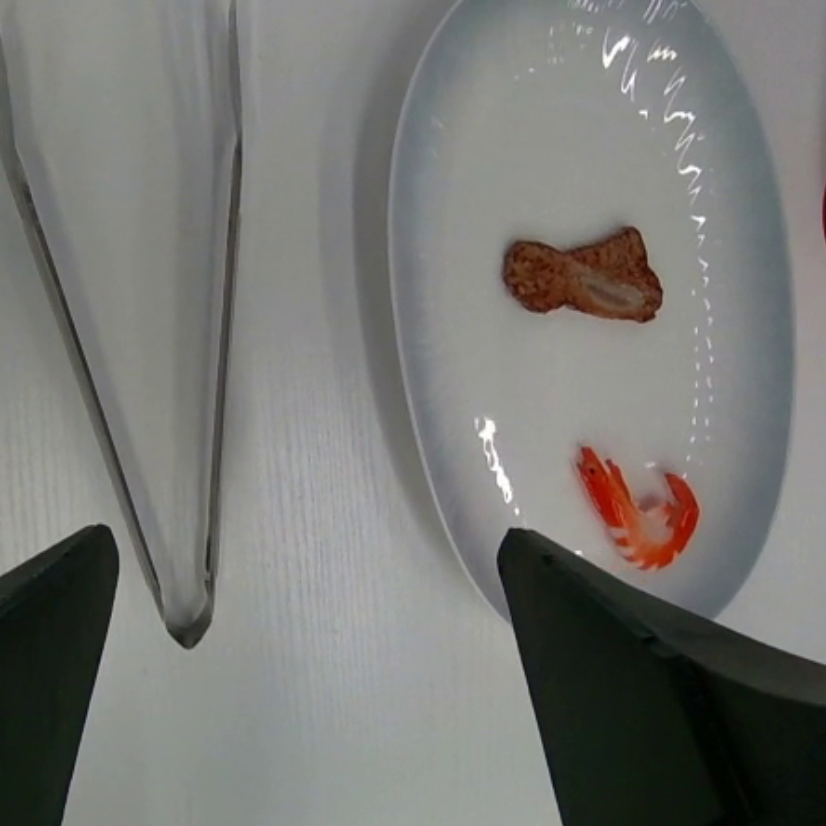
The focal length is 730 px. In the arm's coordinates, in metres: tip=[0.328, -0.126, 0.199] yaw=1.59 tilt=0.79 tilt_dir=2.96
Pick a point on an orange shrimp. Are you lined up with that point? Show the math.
Orange shrimp: pixel (652, 529)
Spot straight below the gripper: (234, 457)
Offset right in the picture ≈ 0.205 m
Offset up in the picture ≈ -0.037 m
Picture right, in the arm's axes = (cos(yaw), sin(yaw)) = (cos(1.59), sin(1.59)) = (-0.019, 1.000)
Picture up, in the arm's axes = (-sin(yaw), cos(yaw)) = (-1.000, -0.019)
Move = offset right × picture right + offset up × picture up = 0.205 × (-0.019, 1.000) + (-0.037) × (-1.000, -0.019) = (0.033, 0.206) m
Goal = tip + move = (0.328, -0.126) + (0.033, 0.206) = (0.361, 0.080) m
Distance to move = √(0.033² + 0.206²) = 0.209 m
Lined up (within 0.02 m)? 0.209 ≥ 0.02, so no
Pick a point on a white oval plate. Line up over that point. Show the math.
White oval plate: pixel (562, 121)
Spot straight below the gripper: (234, 457)
Offset right in the picture ≈ 0.149 m
Offset up in the picture ≈ 0.156 m
Picture right, in the arm's axes = (cos(yaw), sin(yaw)) = (cos(1.59), sin(1.59)) = (-0.019, 1.000)
Picture up, in the arm's axes = (-sin(yaw), cos(yaw)) = (-1.000, -0.019)
Move = offset right × picture right + offset up × picture up = 0.149 × (-0.019, 1.000) + 0.156 × (-1.000, -0.019) = (-0.159, 0.146) m
Goal = tip + move = (0.328, -0.126) + (-0.159, 0.146) = (0.169, 0.020) m
Distance to move = √((-0.159)² + 0.146²) = 0.216 m
Already lined up (within 0.02 m)? 0.216 ≥ 0.02, so no
